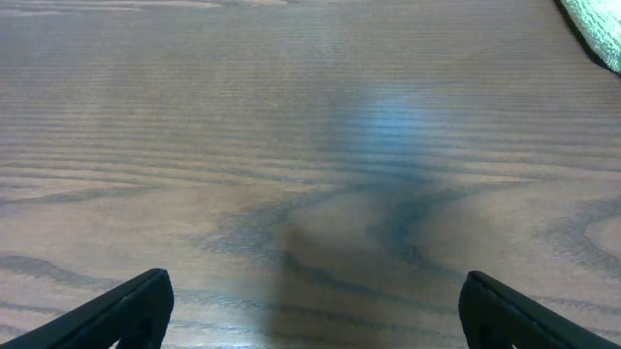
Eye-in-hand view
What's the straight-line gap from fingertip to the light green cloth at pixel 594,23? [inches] 11.6 inches
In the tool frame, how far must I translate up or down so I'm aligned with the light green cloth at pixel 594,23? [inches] 2.8 inches up
